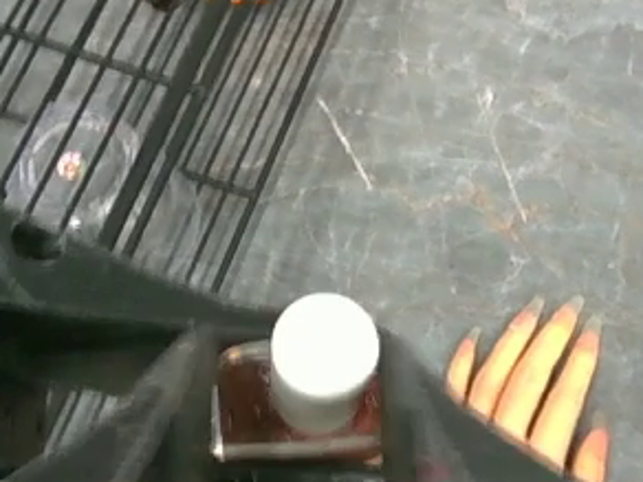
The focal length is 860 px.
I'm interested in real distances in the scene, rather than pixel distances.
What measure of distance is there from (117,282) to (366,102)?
15.11 inches

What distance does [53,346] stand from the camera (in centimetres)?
15.9

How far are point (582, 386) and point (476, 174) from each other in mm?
133

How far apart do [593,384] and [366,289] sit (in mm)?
130

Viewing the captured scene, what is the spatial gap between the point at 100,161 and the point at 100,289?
0.267 metres

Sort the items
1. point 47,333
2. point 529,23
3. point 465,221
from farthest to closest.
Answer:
point 529,23, point 465,221, point 47,333

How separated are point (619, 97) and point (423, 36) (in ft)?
0.399

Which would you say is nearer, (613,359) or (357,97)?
(613,359)

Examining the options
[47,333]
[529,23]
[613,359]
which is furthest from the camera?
[529,23]

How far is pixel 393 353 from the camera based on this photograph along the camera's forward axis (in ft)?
0.444

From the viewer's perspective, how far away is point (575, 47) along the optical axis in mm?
518

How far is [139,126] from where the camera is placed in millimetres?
527

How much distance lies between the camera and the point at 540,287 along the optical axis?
473 mm

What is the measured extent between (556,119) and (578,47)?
0.166ft

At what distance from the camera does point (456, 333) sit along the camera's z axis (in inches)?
18.47

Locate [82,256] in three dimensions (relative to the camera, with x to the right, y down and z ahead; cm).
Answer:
(-4.1, 0.3, 14.8)

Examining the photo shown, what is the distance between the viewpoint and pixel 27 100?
536 millimetres

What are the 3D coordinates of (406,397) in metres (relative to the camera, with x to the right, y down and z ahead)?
(0.012, 0.021, 0.118)

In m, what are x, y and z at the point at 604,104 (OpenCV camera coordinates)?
(0.165, -0.080, 0.505)

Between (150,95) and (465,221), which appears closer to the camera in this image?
(465,221)

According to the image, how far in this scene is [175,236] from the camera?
1.629ft

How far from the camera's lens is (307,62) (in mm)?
529

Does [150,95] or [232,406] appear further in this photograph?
[150,95]
